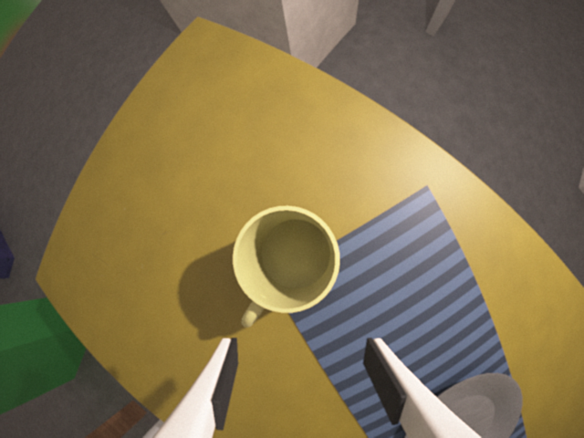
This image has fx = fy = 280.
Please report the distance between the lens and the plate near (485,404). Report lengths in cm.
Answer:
26.0 centimeters
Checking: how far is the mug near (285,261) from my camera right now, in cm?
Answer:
30.1 centimeters
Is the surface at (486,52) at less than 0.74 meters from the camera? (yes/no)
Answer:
No
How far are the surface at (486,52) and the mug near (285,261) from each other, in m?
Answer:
1.777 meters
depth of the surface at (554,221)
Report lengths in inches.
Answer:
42.8 inches
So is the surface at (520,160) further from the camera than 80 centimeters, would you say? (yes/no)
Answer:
Yes
